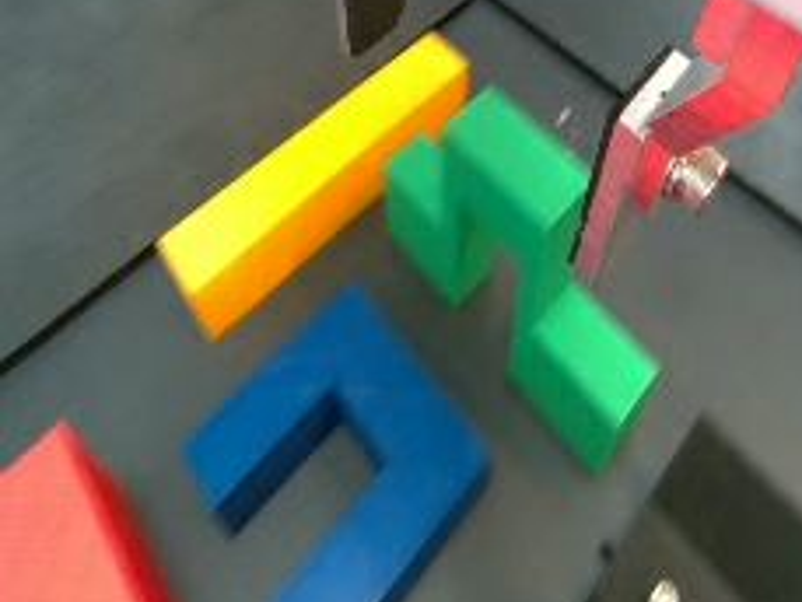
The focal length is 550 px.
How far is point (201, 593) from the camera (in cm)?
24.4
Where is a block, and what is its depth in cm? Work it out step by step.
Pixel: (239, 246)
Edge pixels: (182, 295), (454, 53)
Apparent size = √((454 - 182)² + (295 - 53)²) = 364 px
Physical size ≈ 20.0 cm
Distance from the camera = focal length × physical size / apparent size = 550 × 20.0 / 364 = 30.2 cm
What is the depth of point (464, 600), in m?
0.242
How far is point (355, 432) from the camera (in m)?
0.265
